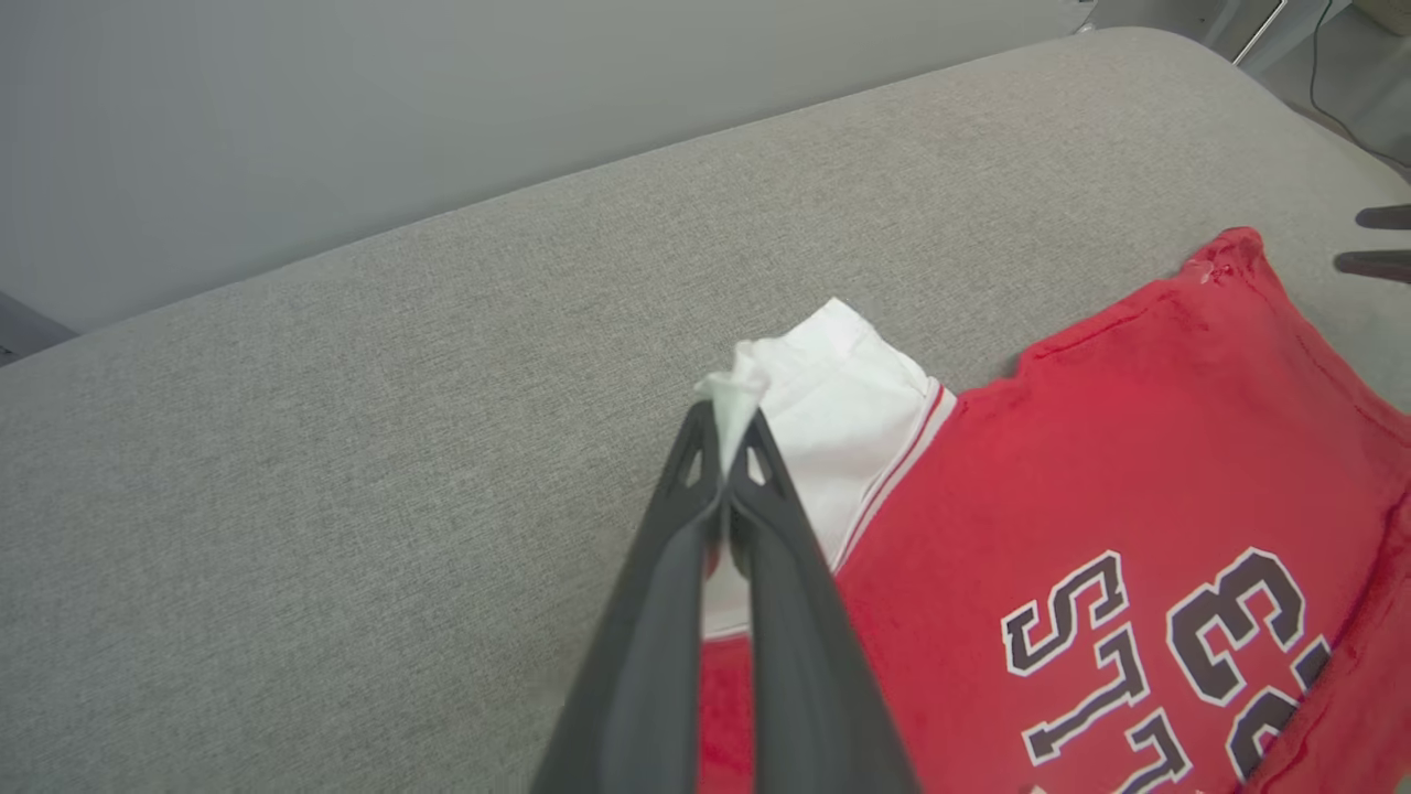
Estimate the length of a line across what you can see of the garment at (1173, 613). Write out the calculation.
True size ≈ 19.2 cm
Edges: (1020, 363), (1261, 757)
Size in pixels = sqrt((1261 - 1020)^2 + (757 - 363)^2) = 462 px
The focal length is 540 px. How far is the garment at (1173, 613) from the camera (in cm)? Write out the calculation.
Distance = focal length * true size / size in pixels = 540 * 19.2 / 462 = 22.4 cm
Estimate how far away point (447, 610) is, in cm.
19.7
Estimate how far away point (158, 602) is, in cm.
18.9
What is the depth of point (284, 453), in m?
0.218
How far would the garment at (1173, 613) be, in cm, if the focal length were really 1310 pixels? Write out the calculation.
Distance = focal length * true size / size in pixels = 1310 * 19.2 / 462 = 54.4 cm
